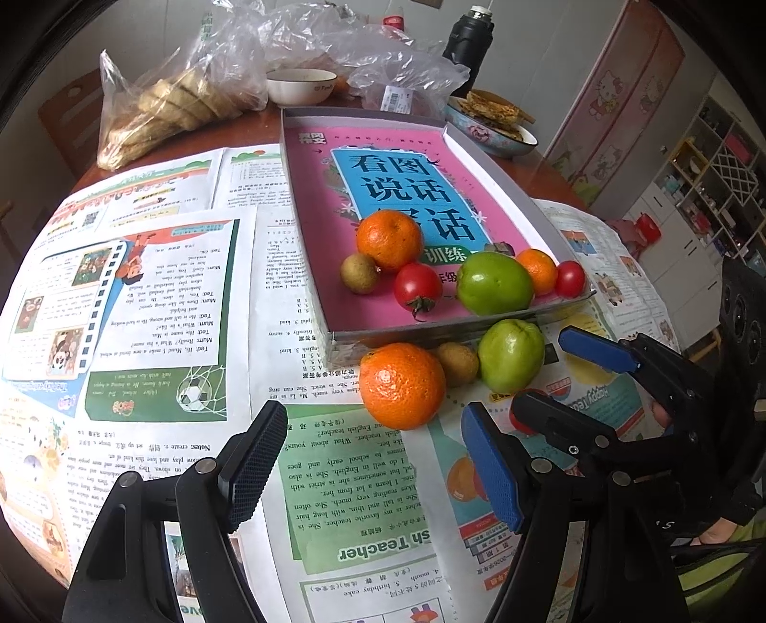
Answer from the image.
How wide is the orange at (402,384) where the fingers would close on it?
1.6 inches.
Guess how far the white bowl at (291,87) is from the lens.
11.5 inches.
How far into the scene is the orange at (402,384), counting from the camera?
5.0 inches.
